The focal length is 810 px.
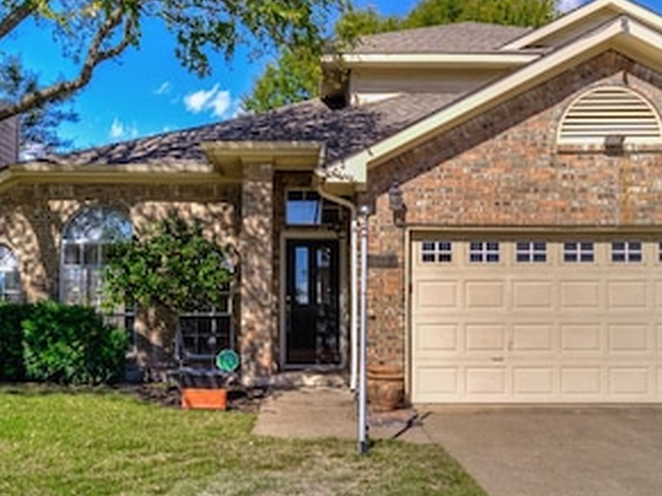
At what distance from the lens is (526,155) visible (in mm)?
10665

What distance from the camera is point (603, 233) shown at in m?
10.7

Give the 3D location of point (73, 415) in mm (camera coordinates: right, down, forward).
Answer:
(-2856, 1872, 9771)

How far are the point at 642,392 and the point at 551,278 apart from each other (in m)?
1.96

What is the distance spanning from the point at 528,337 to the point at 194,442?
4.75 meters

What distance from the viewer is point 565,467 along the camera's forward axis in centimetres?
731

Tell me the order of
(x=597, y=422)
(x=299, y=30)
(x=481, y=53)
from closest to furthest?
(x=597, y=422), (x=299, y=30), (x=481, y=53)

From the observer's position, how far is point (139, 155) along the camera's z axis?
14.0 metres

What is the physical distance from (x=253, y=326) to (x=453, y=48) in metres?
6.84

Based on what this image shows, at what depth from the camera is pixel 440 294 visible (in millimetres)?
10907

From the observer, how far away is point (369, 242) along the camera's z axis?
10.7 m

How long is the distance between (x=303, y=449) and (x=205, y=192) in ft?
22.6

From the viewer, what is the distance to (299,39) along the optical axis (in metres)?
12.0

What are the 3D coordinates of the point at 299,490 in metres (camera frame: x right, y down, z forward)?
(-0.22, 1.87, 6.48)

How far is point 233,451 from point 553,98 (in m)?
6.19

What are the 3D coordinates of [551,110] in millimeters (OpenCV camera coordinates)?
(3014, -1877, 10645)

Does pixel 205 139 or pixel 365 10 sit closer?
pixel 205 139

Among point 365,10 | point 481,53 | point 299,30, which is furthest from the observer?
point 365,10

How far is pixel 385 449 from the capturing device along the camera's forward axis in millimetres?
8044

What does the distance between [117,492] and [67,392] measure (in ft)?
18.8

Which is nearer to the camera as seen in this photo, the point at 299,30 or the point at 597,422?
the point at 597,422

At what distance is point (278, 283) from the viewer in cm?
1319

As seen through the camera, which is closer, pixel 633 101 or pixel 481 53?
pixel 633 101
